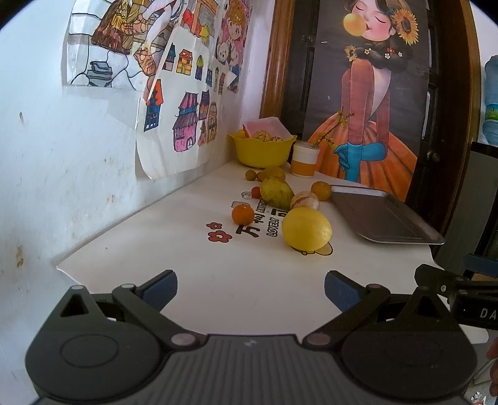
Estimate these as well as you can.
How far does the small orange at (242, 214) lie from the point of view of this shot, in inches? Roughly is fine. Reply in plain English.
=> In this image, the depth of the small orange at (242, 214) is roughly 13 in.
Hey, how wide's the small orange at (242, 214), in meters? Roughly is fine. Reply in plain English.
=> In reality, the small orange at (242, 214) is 0.03 m wide.
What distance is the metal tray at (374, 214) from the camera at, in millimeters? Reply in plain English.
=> The range from the camera to the metal tray at (374, 214) is 455 mm.
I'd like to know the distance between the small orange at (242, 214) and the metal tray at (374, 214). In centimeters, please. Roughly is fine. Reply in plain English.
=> As the crow flies, the small orange at (242, 214) to the metal tray at (374, 214) is 31 cm.
